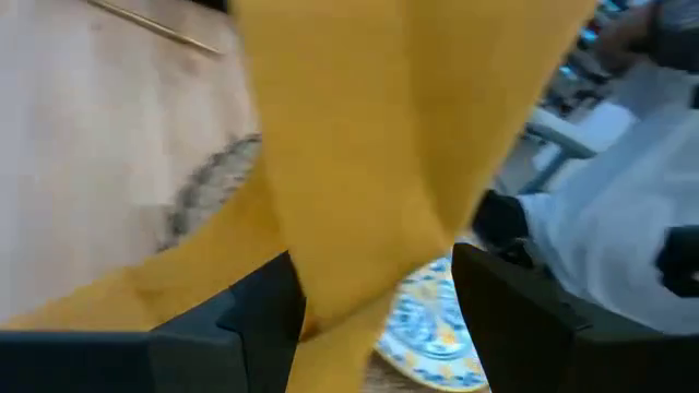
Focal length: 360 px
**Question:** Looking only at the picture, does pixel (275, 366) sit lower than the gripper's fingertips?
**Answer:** Yes.

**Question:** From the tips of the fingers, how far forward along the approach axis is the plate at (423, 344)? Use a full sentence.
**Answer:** Along the gripper's pointing direction, the plate lies ahead of the fingertips by 14 cm.

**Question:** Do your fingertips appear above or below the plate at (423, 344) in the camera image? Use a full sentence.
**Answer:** In the camera image, the fingertips are above the plate at (423, 344).

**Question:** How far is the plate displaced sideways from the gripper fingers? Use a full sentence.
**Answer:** The lateral shift required before the jaws line up with the plate is 5 cm to the right.

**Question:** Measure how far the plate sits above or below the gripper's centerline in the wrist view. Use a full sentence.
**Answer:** The gripper's vertical error to the plate, expressed in its own frame, is 16 cm down.

